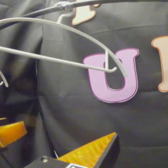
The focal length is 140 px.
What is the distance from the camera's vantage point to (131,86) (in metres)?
0.647

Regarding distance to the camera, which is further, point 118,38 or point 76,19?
point 76,19

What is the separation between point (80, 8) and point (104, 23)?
250mm

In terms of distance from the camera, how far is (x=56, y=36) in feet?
2.701

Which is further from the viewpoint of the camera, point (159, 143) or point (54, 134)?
point (54, 134)

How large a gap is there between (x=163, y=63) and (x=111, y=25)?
0.371 m

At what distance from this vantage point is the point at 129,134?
0.651 meters

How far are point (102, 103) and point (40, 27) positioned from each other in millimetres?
676

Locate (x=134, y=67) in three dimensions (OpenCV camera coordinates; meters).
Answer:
(0.244, -0.092, 0.634)

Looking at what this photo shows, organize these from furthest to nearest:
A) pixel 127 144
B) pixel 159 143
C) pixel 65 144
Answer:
1. pixel 65 144
2. pixel 127 144
3. pixel 159 143

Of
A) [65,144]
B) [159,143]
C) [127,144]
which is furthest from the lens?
[65,144]

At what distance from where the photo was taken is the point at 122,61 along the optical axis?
0.660 m

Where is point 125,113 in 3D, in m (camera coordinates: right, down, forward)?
(0.199, 0.170, 0.662)

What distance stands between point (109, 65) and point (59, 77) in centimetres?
29.3

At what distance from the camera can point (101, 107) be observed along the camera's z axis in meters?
0.717

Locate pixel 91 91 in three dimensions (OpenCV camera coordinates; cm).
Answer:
(3.9, 4.6, 73.7)

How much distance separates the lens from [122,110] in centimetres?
66.9

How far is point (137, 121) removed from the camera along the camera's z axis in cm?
63.4

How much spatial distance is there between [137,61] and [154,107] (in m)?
0.270

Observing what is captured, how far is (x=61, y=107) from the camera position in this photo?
77.0 cm

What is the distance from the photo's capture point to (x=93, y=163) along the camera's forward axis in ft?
0.311

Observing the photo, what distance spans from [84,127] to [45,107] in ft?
0.834

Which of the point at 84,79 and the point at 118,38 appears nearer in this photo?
the point at 118,38
